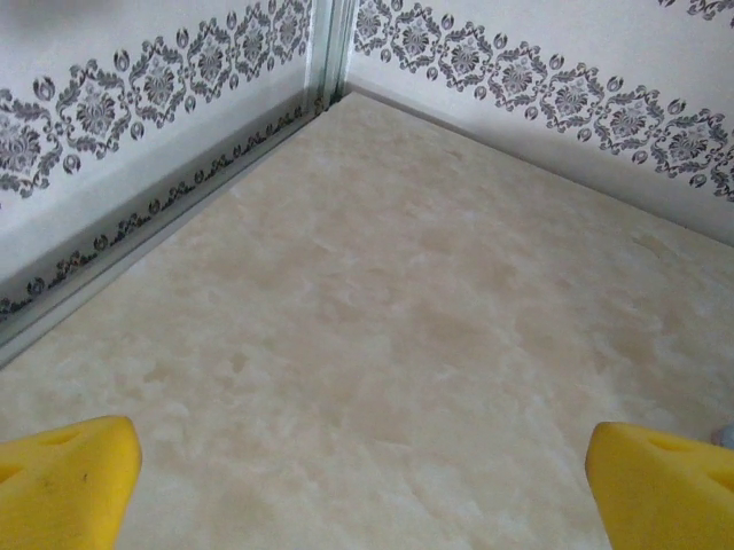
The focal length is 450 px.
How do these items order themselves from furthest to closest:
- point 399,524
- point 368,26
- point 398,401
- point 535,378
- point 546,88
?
point 368,26
point 546,88
point 535,378
point 398,401
point 399,524

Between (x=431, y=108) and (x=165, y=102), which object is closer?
(x=165, y=102)

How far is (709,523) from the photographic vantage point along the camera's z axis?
6.4cm

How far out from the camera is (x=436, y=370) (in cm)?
30.5

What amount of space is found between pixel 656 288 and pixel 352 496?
32.9 centimetres

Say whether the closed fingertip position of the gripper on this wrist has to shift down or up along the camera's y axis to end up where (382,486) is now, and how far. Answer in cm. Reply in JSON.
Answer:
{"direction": "down", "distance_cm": 8.1}

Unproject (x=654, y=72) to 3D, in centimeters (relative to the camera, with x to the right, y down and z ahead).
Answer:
(27.5, -19.2, 41.6)

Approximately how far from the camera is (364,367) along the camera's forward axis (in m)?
0.297

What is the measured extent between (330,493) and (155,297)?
17.3 cm

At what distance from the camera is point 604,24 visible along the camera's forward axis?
411mm

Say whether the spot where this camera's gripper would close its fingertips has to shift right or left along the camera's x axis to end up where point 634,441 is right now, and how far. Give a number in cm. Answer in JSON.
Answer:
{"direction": "right", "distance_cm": 4.9}

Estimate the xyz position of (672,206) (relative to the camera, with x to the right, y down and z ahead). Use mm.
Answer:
(334, -77, 476)

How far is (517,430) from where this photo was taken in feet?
0.935

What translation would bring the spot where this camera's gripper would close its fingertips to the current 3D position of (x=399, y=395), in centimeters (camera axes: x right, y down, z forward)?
(2.5, 4.0, 19.4)

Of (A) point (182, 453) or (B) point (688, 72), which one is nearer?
(A) point (182, 453)

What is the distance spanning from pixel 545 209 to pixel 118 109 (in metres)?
0.386

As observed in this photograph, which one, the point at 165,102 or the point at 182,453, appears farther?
the point at 165,102

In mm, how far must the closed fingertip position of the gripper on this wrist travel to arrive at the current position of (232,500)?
173

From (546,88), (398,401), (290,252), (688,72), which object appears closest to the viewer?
(398,401)

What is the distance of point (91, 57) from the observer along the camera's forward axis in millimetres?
295

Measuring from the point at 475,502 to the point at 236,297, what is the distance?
20.0 centimetres

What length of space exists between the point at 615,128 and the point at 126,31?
449mm

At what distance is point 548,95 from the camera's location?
0.469m

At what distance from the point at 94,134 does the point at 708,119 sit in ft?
1.734

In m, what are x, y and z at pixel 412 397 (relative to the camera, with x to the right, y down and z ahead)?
(0.034, 0.076, 0.288)

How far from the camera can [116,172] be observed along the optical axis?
35.6 cm

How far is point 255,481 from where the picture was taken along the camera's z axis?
0.786 feet
